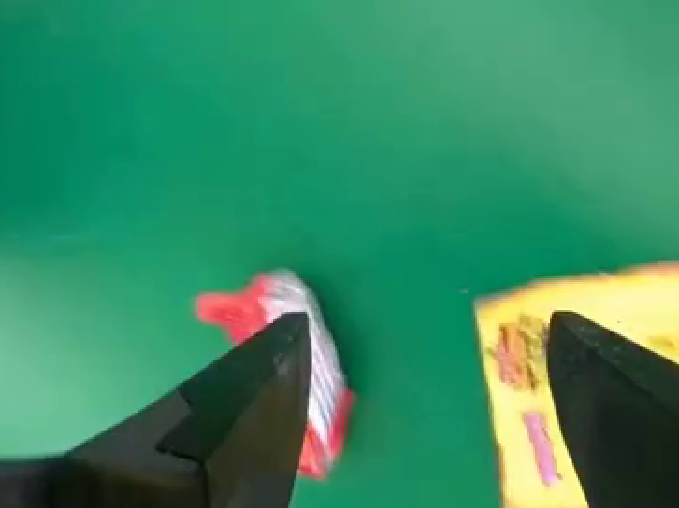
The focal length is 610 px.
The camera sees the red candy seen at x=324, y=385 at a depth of 7.6 in.
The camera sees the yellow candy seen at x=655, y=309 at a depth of 6.7 in.
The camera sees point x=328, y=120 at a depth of 8.0 in.
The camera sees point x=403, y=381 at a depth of 8.0 in.
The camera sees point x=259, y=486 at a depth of 3.0 in.
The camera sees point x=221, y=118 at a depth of 8.5 in.
